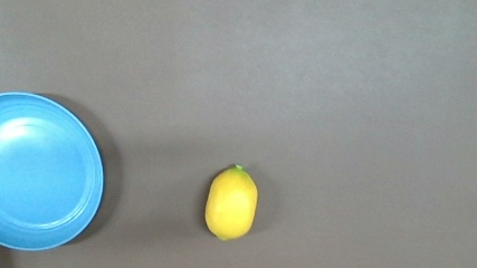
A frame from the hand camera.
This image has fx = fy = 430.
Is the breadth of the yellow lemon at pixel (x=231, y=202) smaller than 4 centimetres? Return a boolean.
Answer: false
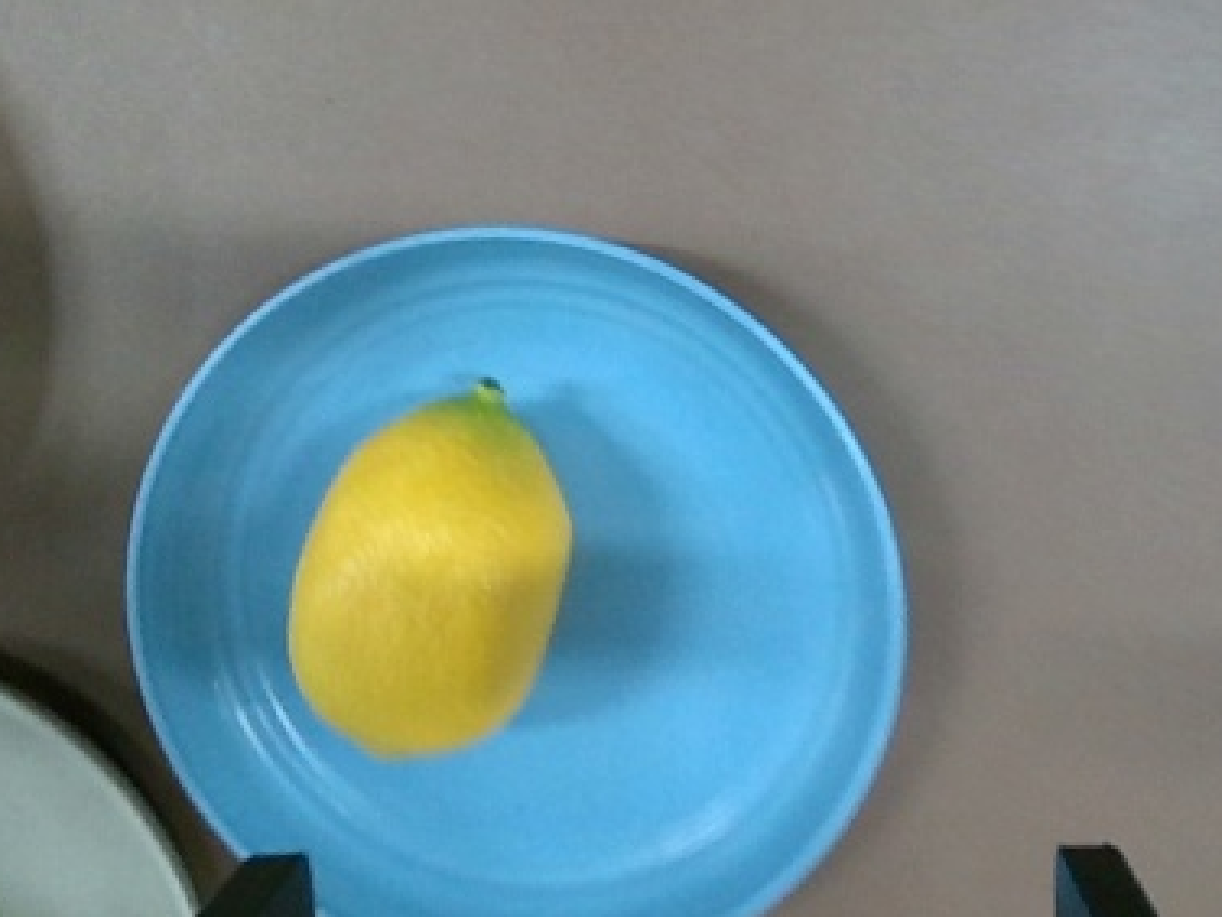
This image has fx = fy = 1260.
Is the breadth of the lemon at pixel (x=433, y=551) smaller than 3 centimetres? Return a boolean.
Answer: false
